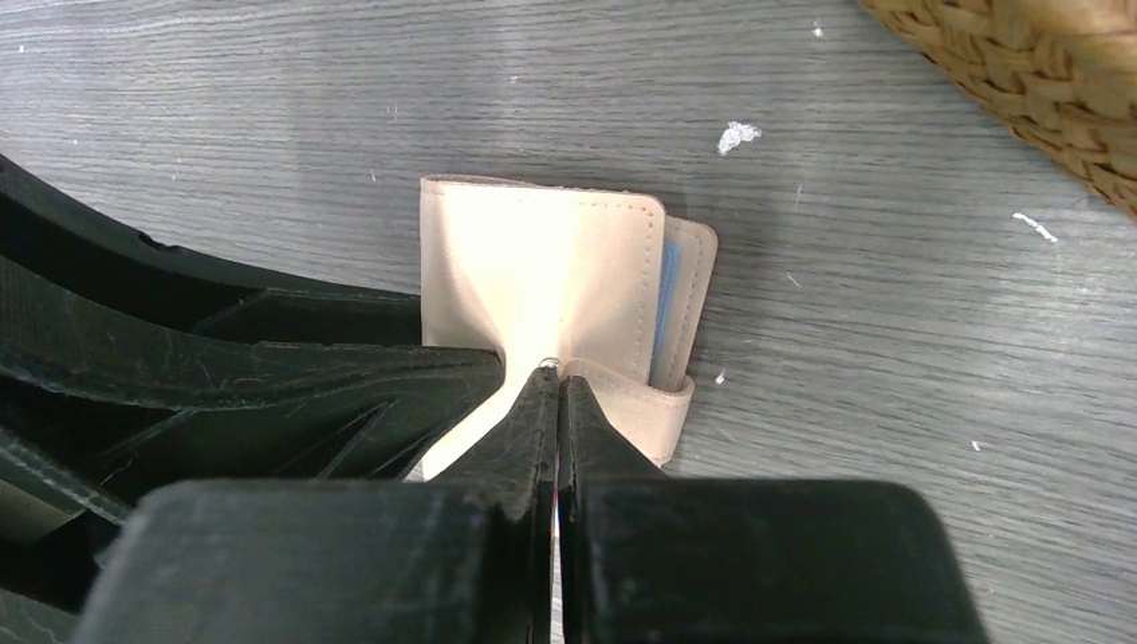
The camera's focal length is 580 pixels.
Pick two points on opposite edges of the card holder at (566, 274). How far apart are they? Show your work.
Physical span ≈ 7.7 cm
Opposite edges: (423, 327), (695, 327)
Span in the image = 695 - 423 = 272 px
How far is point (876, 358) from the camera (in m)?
0.141
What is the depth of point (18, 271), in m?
0.084
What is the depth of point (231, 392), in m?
0.102
